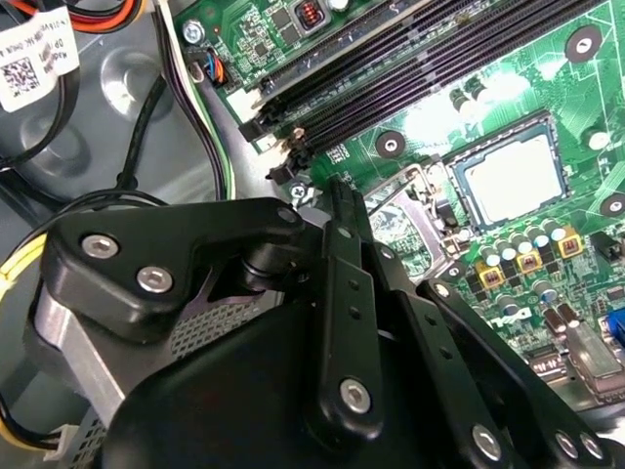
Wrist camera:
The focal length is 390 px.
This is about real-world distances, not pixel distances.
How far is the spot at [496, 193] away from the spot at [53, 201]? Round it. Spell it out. Twenty-one centimetres.
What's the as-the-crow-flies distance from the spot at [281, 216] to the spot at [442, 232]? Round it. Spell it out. Nine centimetres.
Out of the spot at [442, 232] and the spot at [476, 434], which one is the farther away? The spot at [442, 232].
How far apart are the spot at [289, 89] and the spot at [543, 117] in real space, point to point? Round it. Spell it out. Ten centimetres.
